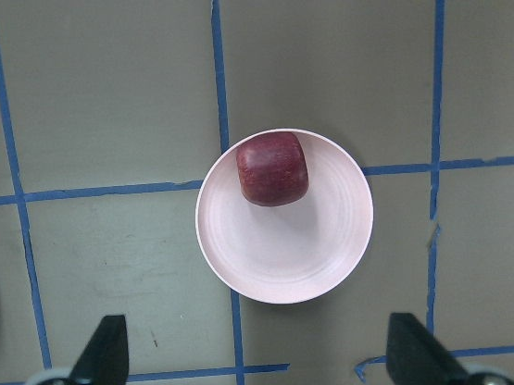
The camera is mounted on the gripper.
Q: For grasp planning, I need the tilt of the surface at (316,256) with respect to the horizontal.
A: 9°
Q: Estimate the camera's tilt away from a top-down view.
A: 9°
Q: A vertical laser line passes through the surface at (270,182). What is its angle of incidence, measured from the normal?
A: 14°
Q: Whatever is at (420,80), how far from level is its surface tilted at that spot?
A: 0°
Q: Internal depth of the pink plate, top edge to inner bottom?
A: 2.1 centimeters
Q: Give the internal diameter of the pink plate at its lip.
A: 18.5 centimeters
